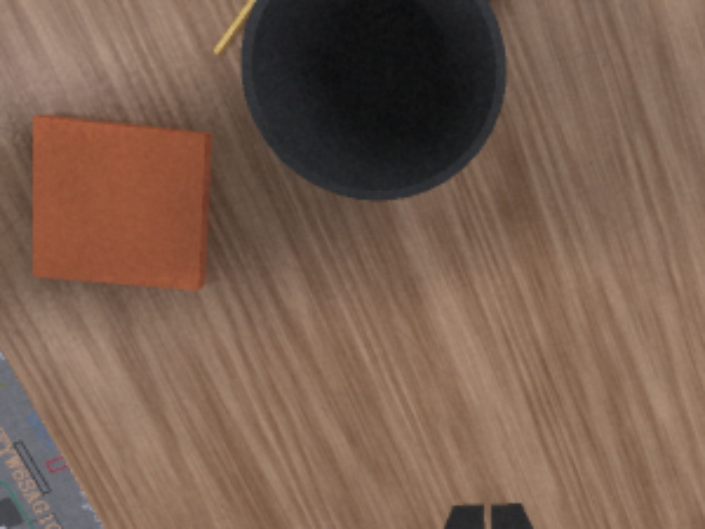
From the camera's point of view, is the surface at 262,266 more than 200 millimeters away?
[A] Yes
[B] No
A
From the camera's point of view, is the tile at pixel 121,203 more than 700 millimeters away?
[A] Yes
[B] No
B
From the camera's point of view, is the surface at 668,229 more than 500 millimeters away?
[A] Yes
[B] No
B
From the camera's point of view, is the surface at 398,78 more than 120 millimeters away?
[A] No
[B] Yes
B
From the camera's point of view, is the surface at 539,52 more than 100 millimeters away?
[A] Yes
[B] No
A
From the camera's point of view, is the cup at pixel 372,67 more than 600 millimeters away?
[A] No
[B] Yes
A
